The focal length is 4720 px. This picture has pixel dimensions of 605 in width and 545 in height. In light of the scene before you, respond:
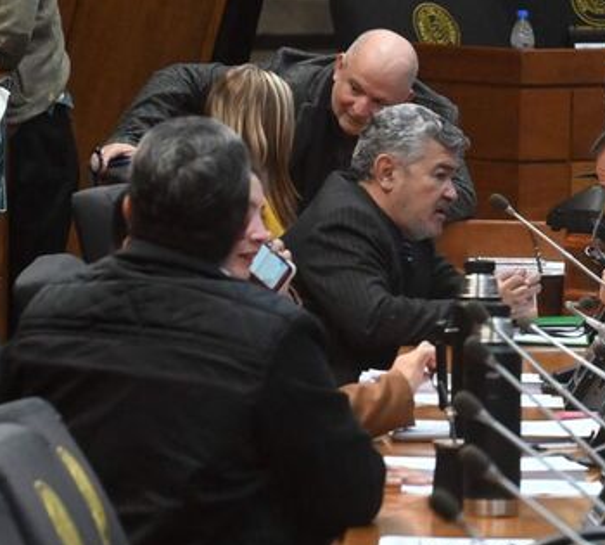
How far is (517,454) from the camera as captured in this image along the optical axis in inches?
281

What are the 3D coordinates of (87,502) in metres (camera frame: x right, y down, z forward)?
(-0.26, 0.28, 5.78)

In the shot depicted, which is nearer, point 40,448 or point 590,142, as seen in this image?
point 40,448

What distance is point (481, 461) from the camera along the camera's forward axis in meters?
4.72

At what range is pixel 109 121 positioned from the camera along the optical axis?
18149 millimetres

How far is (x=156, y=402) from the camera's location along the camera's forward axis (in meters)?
6.54

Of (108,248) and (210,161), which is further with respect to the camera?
(108,248)

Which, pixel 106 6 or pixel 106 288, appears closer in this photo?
pixel 106 288

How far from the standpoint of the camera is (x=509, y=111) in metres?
17.2

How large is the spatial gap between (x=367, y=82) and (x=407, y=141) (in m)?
1.98

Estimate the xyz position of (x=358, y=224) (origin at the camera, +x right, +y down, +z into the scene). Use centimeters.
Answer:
(11, -10, 959)

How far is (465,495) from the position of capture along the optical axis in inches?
280

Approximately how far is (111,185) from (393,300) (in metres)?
1.70

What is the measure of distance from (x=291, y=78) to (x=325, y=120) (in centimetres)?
33

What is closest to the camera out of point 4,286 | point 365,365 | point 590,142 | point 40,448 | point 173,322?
point 40,448

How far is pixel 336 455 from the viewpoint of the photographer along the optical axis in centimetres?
655

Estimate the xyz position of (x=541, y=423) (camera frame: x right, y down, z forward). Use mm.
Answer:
(428, 269, 8435)

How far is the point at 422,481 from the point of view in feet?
24.7

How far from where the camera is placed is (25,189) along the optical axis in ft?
44.5

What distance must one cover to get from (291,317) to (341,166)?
5.37m

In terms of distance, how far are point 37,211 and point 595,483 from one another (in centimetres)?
640

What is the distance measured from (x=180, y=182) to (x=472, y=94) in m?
10.8

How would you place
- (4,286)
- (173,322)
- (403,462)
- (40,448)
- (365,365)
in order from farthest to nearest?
(4,286)
(365,365)
(403,462)
(173,322)
(40,448)
